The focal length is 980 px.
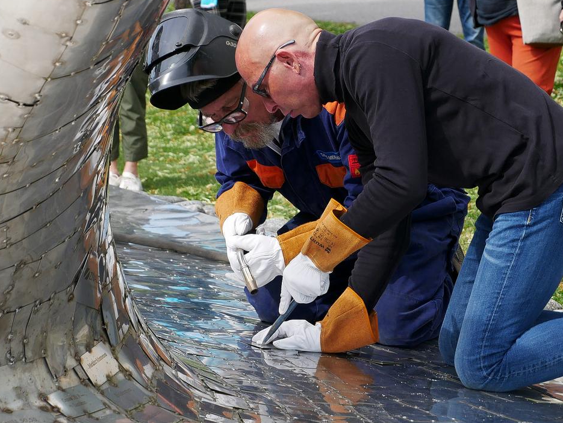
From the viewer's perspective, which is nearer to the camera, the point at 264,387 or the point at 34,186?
the point at 34,186

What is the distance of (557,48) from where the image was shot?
16.0 ft

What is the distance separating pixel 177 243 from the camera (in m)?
3.68

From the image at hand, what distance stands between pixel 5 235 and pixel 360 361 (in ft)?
4.20

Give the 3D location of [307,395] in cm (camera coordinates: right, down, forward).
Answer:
(5, 38, 206)

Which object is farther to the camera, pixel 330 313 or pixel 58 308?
pixel 330 313

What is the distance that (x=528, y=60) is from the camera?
16.2 ft

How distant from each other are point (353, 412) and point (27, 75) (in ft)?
3.34

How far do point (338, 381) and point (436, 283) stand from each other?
2.42 ft

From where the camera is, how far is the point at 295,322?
2584 mm

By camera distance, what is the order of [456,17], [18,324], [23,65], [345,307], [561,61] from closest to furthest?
[23,65], [18,324], [345,307], [561,61], [456,17]

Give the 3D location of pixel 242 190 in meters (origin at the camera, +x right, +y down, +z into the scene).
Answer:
(-0.12, -0.07, 3.10)

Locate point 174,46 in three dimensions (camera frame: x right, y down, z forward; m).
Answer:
(-0.28, -0.44, 2.60)

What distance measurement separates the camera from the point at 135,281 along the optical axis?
9.69 feet

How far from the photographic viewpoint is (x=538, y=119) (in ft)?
7.43

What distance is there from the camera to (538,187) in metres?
2.27

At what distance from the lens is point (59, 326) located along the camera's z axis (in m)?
1.63

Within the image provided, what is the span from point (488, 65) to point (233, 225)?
100 cm

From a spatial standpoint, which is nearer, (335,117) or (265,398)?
(265,398)

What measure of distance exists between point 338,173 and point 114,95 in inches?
59.0

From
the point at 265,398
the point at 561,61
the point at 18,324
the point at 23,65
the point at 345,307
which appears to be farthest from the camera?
the point at 561,61

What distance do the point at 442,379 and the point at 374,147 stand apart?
60 cm

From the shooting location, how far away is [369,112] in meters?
2.12
